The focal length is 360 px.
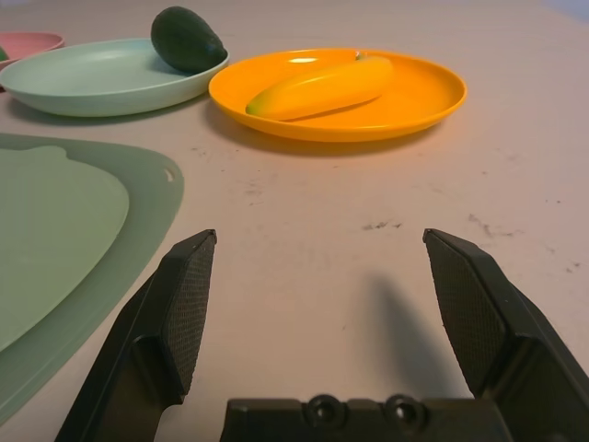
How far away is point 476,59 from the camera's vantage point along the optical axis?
14.41 inches

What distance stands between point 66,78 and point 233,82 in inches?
7.43

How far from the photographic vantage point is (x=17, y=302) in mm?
146

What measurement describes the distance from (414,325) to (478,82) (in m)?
0.274

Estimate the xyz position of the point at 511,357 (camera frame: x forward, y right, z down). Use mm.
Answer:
(78, 48, 30)

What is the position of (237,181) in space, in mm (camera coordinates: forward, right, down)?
(211, -30, -22)

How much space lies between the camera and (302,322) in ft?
0.443

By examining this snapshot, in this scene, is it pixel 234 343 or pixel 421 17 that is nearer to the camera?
pixel 234 343

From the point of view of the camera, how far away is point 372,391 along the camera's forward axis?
11.4 centimetres

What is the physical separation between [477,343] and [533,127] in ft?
0.728

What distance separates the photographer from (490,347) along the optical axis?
0.273ft

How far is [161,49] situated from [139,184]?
204 millimetres

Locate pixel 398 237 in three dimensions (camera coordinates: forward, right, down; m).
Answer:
(0.169, 0.051, 0.008)

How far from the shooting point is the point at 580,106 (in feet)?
0.887

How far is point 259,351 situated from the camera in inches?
4.98

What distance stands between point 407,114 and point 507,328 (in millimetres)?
212

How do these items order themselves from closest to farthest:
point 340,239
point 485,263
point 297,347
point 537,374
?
point 537,374 → point 485,263 → point 297,347 → point 340,239

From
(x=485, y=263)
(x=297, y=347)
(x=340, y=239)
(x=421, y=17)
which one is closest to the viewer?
(x=485, y=263)

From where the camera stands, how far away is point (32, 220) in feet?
0.618

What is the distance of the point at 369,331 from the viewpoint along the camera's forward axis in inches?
5.15

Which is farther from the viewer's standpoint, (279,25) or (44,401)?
(279,25)

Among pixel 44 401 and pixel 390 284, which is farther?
pixel 390 284

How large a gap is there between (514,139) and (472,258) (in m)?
0.180
